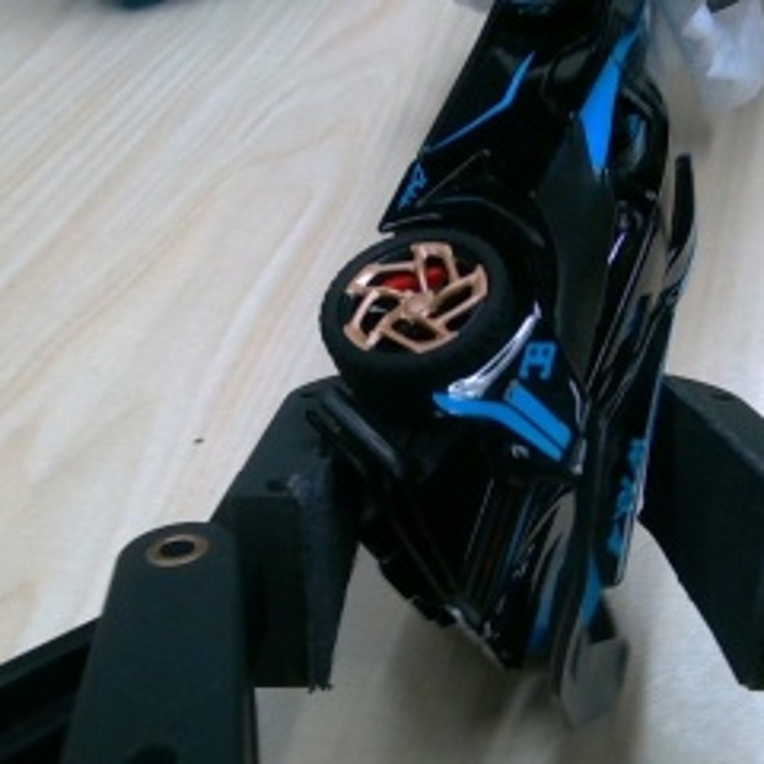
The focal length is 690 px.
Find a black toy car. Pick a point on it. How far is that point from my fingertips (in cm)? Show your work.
Where the fingertips would meet: at (504, 428), depth ≈ 11.4 cm
Black toy car: at (495, 316), depth ≈ 7.1 cm
Forward = object depth − fingertip depth = 7.1 − 11.4 = -4.3 cm
Right of the fingertips ≈ -0.4 cm
Down from the fingertips ≈ -1.4 cm
Total distance = √(forward² + right² + down²) = √((-4.3)² + (-0.4)² + (-1.4)²) = 4.5 cm
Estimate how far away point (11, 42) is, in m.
0.235
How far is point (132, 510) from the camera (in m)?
0.134
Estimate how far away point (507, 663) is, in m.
0.084
